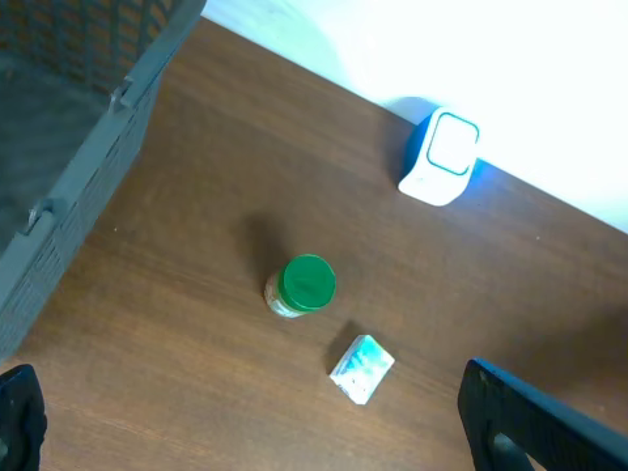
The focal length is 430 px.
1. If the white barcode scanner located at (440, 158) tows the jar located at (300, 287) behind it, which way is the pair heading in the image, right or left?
right
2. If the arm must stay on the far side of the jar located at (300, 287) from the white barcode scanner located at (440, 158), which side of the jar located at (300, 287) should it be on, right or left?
left
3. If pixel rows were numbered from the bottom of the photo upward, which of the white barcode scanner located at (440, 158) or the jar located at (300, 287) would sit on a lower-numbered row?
the jar
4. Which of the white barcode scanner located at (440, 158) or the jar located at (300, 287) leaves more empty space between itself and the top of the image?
the jar
